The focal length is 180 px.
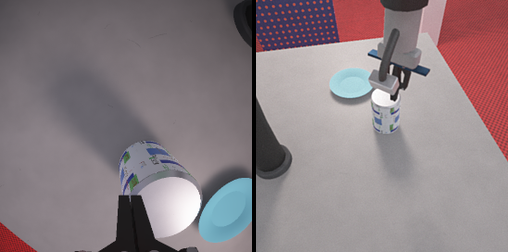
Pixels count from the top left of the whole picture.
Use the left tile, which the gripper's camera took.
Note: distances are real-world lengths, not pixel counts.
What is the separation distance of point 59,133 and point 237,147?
0.27m

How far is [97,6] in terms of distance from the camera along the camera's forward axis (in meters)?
0.21

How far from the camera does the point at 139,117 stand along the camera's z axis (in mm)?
240

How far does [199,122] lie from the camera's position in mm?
249

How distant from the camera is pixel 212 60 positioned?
0.774ft

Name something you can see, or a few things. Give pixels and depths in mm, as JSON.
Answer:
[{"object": "plate", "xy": [230, 210], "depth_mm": 278}, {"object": "can", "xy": [160, 187], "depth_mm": 139}]

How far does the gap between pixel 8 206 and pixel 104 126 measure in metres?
0.21

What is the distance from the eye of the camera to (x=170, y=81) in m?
0.24

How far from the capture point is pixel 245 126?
10.10 inches

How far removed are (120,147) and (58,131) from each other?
0.281 ft

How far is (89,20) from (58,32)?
1.70 inches

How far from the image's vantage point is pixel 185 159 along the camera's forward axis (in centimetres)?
25.6

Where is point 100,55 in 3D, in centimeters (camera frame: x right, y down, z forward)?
(-3.1, -9.2, 22.3)

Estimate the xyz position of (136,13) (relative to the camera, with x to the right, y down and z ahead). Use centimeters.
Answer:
(1.7, -15.4, 21.8)

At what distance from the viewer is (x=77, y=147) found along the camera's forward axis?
0.784 feet
